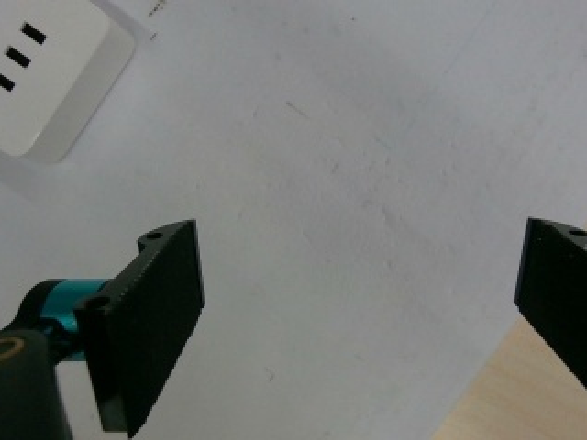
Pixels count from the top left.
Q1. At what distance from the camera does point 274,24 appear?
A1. Roughly 225 mm from the viewpoint.

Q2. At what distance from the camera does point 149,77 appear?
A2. Roughly 229 mm from the viewpoint.

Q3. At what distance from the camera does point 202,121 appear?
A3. Roughly 230 mm from the viewpoint.

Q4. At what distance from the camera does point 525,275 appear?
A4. Roughly 99 mm from the viewpoint.

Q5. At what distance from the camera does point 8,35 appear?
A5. Roughly 201 mm from the viewpoint.

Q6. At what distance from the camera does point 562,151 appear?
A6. Roughly 224 mm from the viewpoint.

